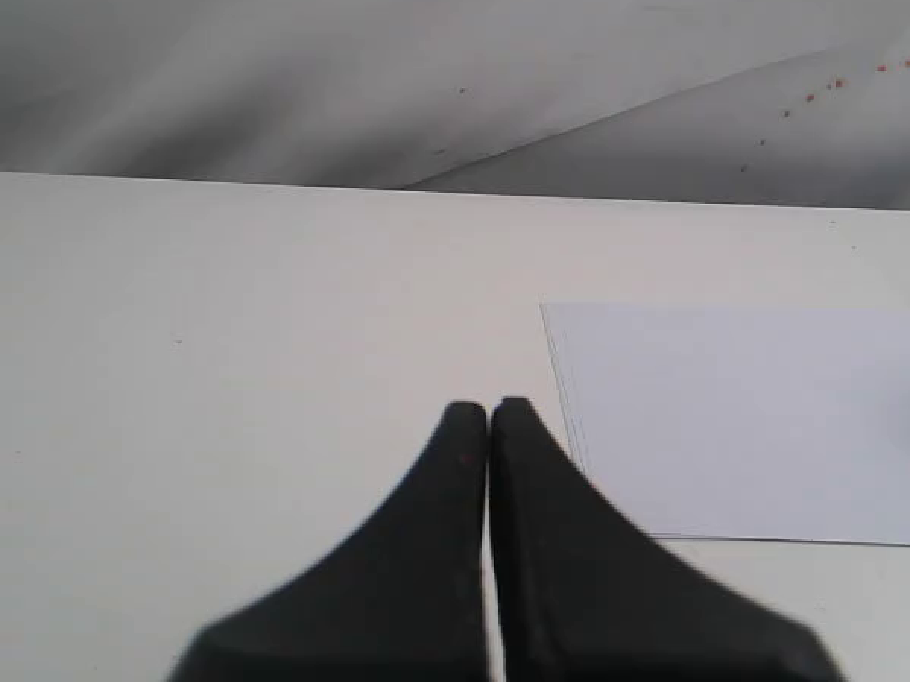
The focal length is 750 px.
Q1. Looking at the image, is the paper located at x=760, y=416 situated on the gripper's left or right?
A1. right

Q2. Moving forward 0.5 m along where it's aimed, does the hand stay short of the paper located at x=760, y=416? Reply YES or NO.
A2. NO

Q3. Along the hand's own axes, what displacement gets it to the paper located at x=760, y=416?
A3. right 0.163 m / down 0.160 m / forward 0.292 m

